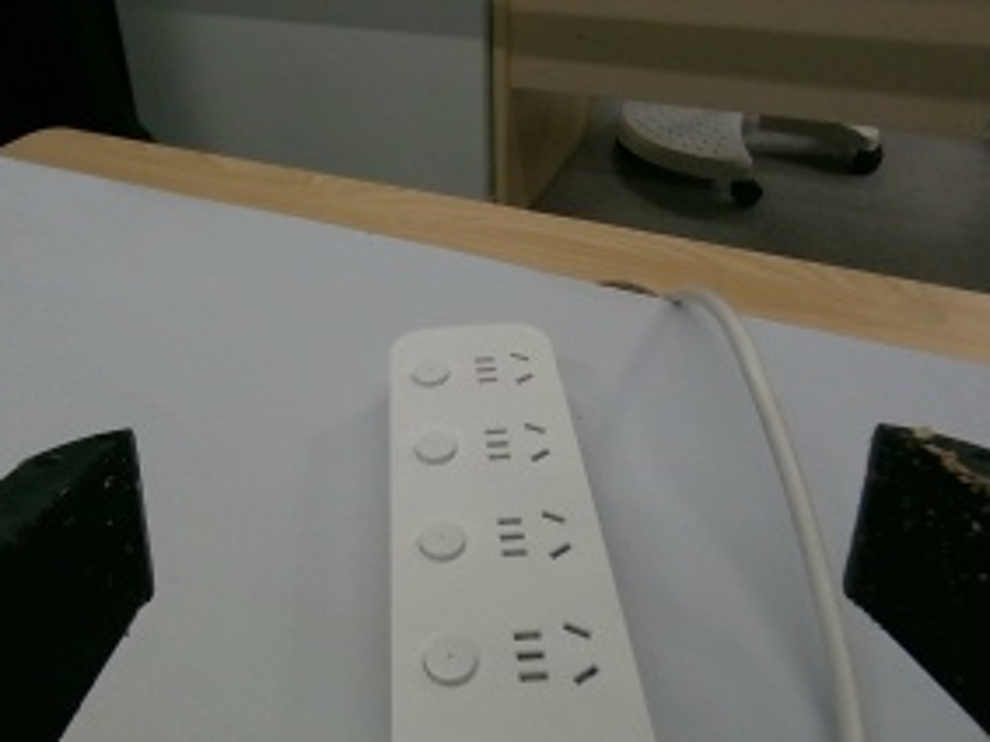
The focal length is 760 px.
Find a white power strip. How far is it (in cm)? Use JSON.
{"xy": [522, 736], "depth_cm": 18.7}
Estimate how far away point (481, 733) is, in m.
0.189
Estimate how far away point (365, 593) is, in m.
0.261
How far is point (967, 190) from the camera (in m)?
1.675
